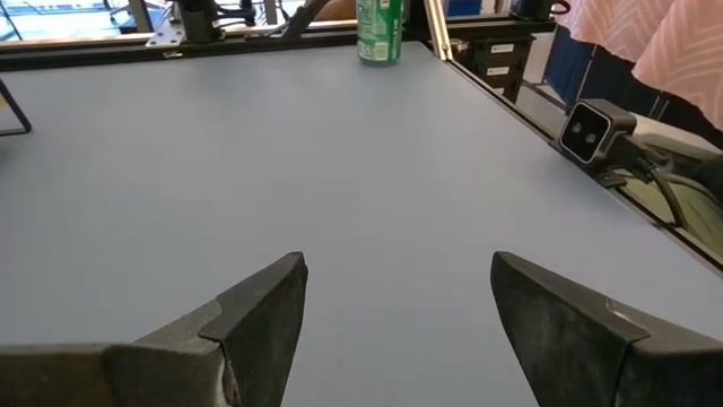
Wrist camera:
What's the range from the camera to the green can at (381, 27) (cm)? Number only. 51.0
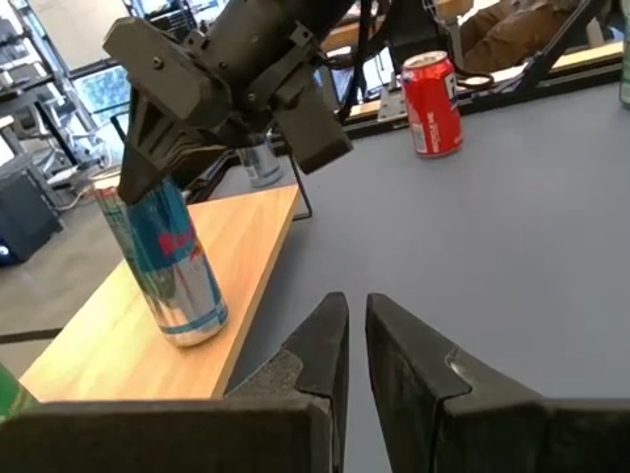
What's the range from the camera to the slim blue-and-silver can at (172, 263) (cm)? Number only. 29.7
